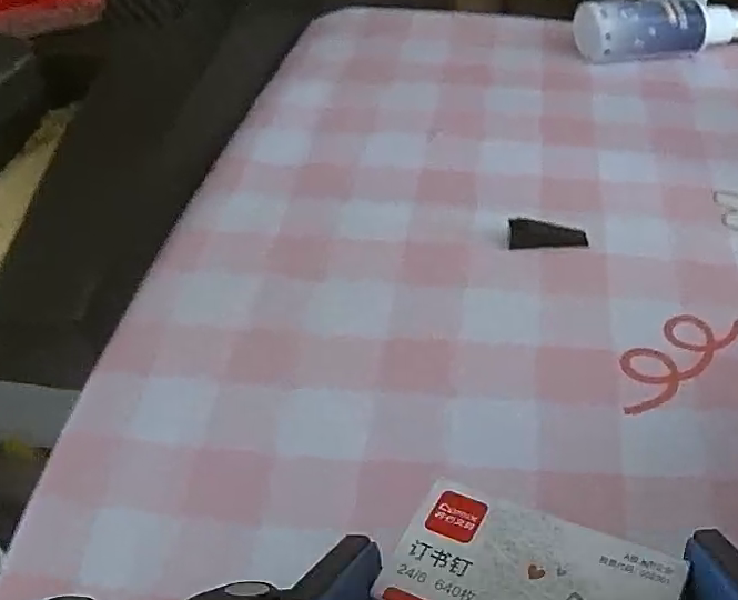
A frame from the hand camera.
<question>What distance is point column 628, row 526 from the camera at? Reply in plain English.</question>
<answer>225 mm.</answer>
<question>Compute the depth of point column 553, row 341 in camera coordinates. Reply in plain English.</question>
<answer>Looks like 282 mm.</answer>
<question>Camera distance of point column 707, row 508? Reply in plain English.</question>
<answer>Depth: 227 mm.</answer>
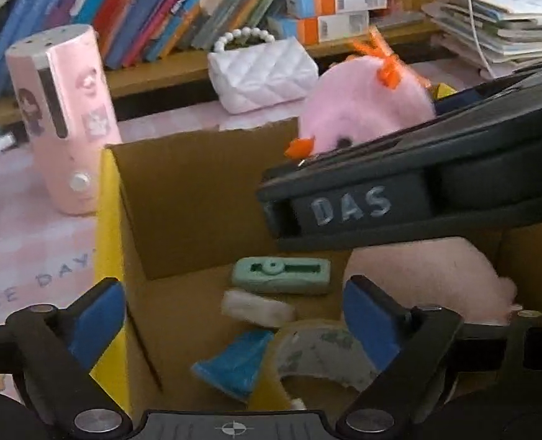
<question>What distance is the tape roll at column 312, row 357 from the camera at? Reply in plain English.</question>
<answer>248 mm.</answer>
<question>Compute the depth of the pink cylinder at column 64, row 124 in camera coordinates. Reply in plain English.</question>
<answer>Looks like 353 mm.</answer>
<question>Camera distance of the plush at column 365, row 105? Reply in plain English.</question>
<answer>Depth: 167 mm.</answer>
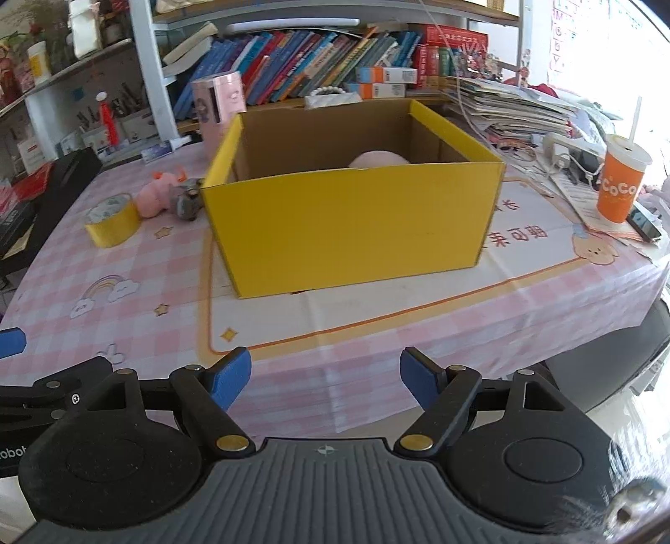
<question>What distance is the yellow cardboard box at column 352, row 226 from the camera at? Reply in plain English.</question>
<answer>242 mm.</answer>
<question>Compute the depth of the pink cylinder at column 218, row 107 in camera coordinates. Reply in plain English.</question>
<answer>Looks like 427 mm.</answer>
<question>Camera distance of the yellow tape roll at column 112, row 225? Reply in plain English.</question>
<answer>Depth: 353 mm.</answer>
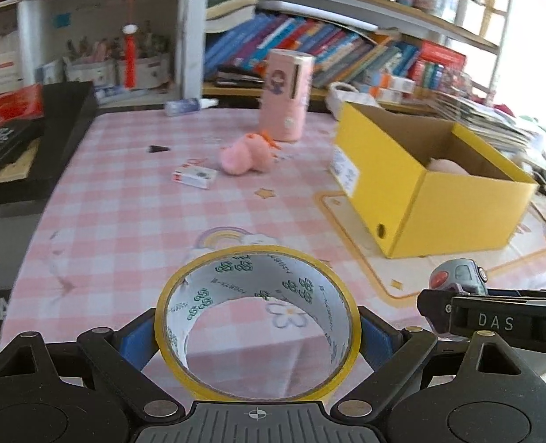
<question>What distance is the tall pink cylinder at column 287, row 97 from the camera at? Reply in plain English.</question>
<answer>549 mm.</answer>
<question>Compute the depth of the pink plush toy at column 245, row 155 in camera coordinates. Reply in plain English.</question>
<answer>Looks like 460 mm.</answer>
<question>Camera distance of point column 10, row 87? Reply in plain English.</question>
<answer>Depth: 590 mm.</answer>
